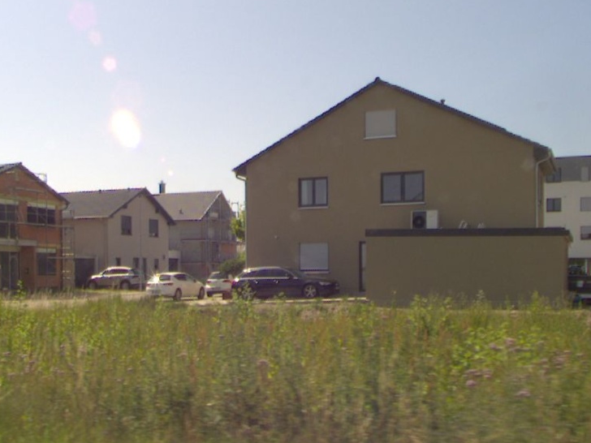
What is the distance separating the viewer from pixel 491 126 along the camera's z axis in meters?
34.1

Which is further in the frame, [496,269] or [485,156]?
[485,156]

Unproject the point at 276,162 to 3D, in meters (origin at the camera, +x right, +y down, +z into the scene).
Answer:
(-0.93, -2.62, 37.60)

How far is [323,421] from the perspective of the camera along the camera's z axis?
21.0ft

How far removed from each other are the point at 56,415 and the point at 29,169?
45.4 metres

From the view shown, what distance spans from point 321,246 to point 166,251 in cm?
3257

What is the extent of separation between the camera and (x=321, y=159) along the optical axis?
36.9m

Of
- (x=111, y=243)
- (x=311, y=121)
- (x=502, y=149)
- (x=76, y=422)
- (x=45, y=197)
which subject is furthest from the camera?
(x=111, y=243)

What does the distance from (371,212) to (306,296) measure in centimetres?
498

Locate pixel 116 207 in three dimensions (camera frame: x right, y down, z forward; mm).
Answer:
(-13537, -1029, 59478)

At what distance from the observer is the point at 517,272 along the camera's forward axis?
2812 centimetres

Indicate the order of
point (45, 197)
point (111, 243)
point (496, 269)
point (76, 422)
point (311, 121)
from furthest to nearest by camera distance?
point (111, 243) > point (45, 197) > point (311, 121) > point (496, 269) > point (76, 422)

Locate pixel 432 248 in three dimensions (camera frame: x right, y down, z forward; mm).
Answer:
(4894, 986, 29269)

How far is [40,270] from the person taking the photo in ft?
165

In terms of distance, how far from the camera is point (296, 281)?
112 feet

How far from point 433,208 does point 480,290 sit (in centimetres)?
716

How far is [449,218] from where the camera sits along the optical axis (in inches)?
1369

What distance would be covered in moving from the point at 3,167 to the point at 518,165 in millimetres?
30533

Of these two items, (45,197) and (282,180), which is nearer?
(282,180)

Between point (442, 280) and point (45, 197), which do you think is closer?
point (442, 280)

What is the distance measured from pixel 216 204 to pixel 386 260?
163ft

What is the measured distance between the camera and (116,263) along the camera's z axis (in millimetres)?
59389

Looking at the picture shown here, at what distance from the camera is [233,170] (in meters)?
38.0
